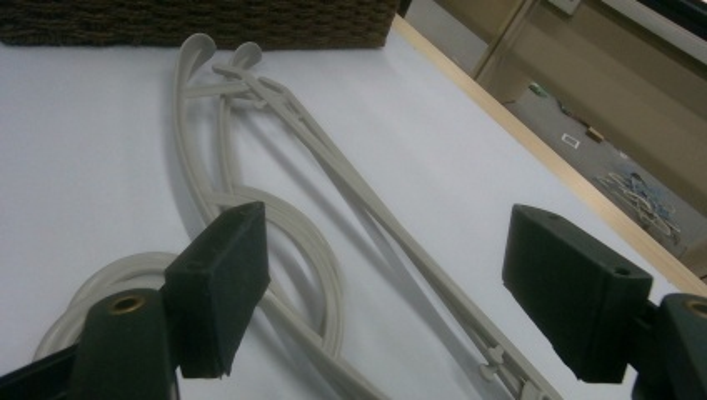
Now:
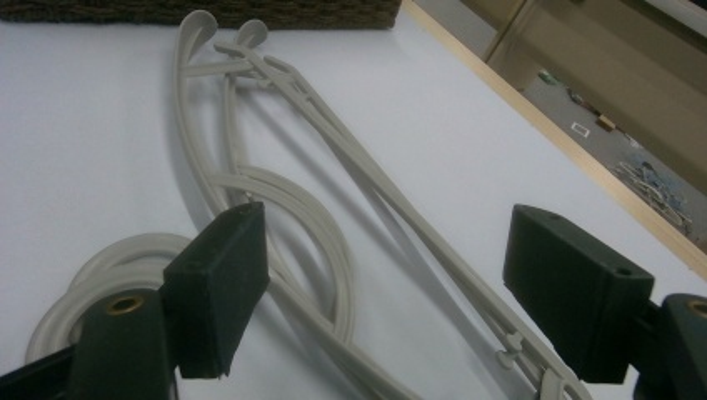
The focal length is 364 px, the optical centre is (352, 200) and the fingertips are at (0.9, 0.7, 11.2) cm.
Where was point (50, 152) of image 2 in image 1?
[51, 172]
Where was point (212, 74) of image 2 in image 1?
[210, 95]
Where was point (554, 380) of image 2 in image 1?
[533, 393]
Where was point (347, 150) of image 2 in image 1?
[337, 169]
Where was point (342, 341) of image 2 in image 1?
[331, 355]
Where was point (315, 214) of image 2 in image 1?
[307, 231]
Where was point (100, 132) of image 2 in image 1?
[100, 152]
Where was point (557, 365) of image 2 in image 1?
[536, 378]
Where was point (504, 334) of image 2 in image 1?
[486, 347]
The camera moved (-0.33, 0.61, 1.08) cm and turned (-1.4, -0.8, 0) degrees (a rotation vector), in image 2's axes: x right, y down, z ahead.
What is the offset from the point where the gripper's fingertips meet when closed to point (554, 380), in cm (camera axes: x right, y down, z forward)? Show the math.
Same point in image 1: (533, 393)
Lens distortion: small
Without the rotation = (533, 393) rotated by (1.4, 0.8, 0) degrees = (537, 383)
Parallax in x = 537 - 554 = -17 px
Pixels from centre = 537 - 352 = 185 px
Depth = (focal length · move right - pixels from centre · move ahead) / parallax = (364 · (-0.33) - 185 · 1.08) / (-17) = (-120.12 - 199.8) / (-17) = -319.92 / (-17) = 18.8 cm
Right of the camera = (x - centre x) · depth / focal length = (554 - 352) · 18.8 / 364 = 10.4 cm
Down from the camera = (y - centre y) · depth / focal length = (380 - 200) · 18.8 / 364 = 9.3 cm
Offset = (right, down, depth) - fingertips = (10.4, 9.3, 18.8) - (0.9, 0.7, 11.2) = (9.5, 8.6, 7.6) cm
Between the fingers? no
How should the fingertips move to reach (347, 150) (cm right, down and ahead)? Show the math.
Same point in image 1: (337, 169)
Lens distortion: small
Without the rotation = (337, 169) rotated by (1.4, 0.8, 0) degrees = (342, 160)
Parallax in y = 160 - 150 = 10 px
Pixels from centre = 160 - 200 = -40 px
Depth = (focal length · move down - pixels from centre · move ahead) / parallax = (364 · 0.61 - (-40) · 1.08) / 10 = (222.04 - (-43.2)) / 10 = 265.24 / 10 = 26.5 cm
Right of the camera = (x - centre x) · depth / focal length = (347 - 352) · 26.5 / 364 = -0.4 cm
Down from the camera = (y - centre y) · depth / focal length = (150 - 200) · 26.5 / 364 = -3.6 cm
Offset = (right, down, depth) - fingertips = (-0.4, -3.6, 26.5) - (0.9, 0.7, 11.2) = (-1.3, -4.3, 15.3) cm
Between the fingers? no
